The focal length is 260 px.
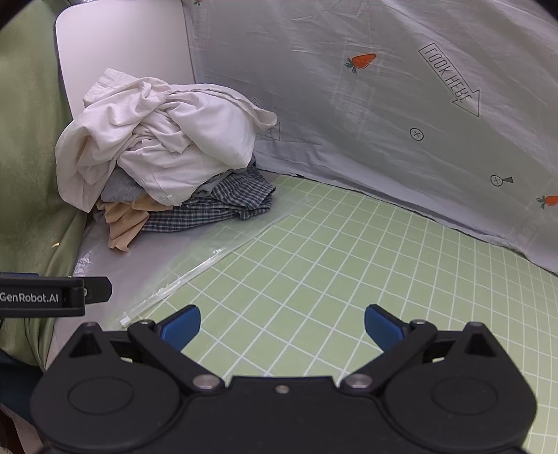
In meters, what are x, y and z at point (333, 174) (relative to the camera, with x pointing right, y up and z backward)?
(0.114, 0.161, -0.593)

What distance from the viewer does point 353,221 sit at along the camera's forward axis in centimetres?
48.9

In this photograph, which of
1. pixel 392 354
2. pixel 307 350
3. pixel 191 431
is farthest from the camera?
pixel 307 350

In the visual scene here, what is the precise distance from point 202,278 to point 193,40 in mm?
664

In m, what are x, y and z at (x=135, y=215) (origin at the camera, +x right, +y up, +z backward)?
(-0.293, 0.055, -0.446)

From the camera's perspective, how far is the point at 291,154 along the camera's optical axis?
0.648m

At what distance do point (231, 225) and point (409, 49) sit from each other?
469 mm

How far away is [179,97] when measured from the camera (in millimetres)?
384

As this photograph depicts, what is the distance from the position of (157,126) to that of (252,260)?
283mm

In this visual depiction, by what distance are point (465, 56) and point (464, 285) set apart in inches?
15.16

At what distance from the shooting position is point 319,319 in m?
0.329

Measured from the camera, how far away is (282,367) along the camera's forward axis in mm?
280

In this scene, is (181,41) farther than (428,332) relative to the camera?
Yes

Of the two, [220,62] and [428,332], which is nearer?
[428,332]

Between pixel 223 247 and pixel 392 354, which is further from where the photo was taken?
pixel 223 247

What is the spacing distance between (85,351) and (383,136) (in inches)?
22.03

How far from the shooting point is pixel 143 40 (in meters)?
0.434

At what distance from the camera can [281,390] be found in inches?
2.11

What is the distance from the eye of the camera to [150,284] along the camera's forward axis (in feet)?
1.237

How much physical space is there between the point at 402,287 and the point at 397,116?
0.326 m

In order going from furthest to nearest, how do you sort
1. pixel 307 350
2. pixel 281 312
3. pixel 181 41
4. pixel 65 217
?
pixel 181 41
pixel 65 217
pixel 281 312
pixel 307 350

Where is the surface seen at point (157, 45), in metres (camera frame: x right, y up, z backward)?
(-0.337, 0.517, -0.474)

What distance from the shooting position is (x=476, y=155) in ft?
1.219
